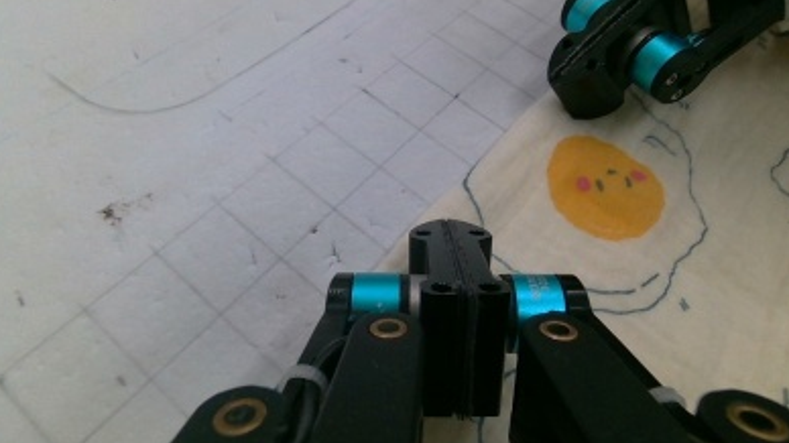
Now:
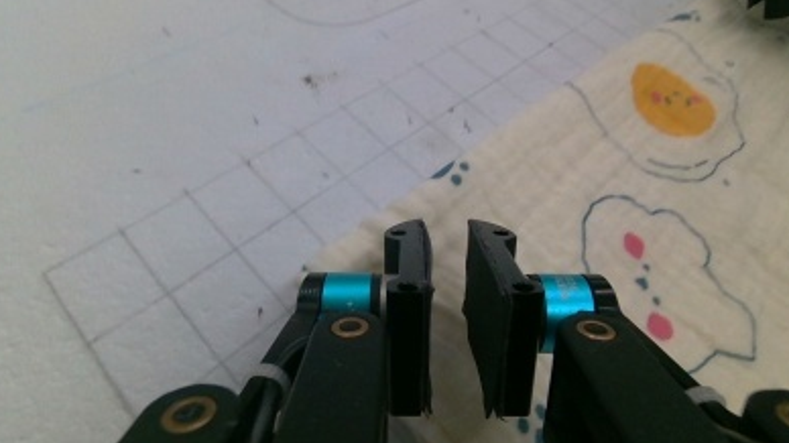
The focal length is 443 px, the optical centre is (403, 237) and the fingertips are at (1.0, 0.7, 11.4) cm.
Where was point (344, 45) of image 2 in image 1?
[167, 144]
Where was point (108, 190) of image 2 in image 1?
out of view
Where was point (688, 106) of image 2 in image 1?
[628, 188]
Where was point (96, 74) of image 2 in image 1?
out of view
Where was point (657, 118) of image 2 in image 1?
[588, 215]
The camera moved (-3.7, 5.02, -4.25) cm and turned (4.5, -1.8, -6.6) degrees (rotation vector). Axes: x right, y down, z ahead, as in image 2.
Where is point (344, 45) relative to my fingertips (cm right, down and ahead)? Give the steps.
Match in image 1: (167, 144)
Lens distortion: small
Without the rotation = (167, 144) rotated by (-4.5, 1.8, 6.6) degrees = (198, 156)
Disparity in x = 198 - 344 = -146 px
Pixels from centre = 198 - 403 = -205 px
Depth = (focal length · move right - pixels from centre · move ahead) / disparity = (443 · (-3.7) - (-205) · (-4.25)) / (-146) = (-1639.1 - 871.25) / (-146) = -2510.35 / (-146) = 17.2 cm
Right of the camera = (x - centre x) · depth / focal length = (344 - 403) · 17.2 / 443 = -2.3 cm
Down from the camera = (y - centre y) · depth / focal length = (45 - 237) · 17.2 / 443 = -7.5 cm
From the fingertips = (right, down, depth) - fingertips = (-2.3, -7.5, 17.2) - (1.0, 0.7, 11.4) = (-3.3, -8.2, 5.8) cm
Would closing now pinch that exact spot? no
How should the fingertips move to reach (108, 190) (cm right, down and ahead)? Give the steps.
Match in image 1: out of view, so can't triangulate
Depth ≈ 12.5 cm
Right of the camera = (x - centre x) · depth / focal length = (108 - 403) · 12.5 / 443 = -8.3 cm
Down from the camera = (y - centre y) · depth / focal length = (190 - 237) · 12.5 / 443 = -1.3 cm
From the fingertips = (right, down, depth) - fingertips = (-8.3, -1.3, 12.5) - (1.0, 0.7, 11.4) = (-9.3, -2.0, 1.1) cm
Would closing now pinch that exact spot? no
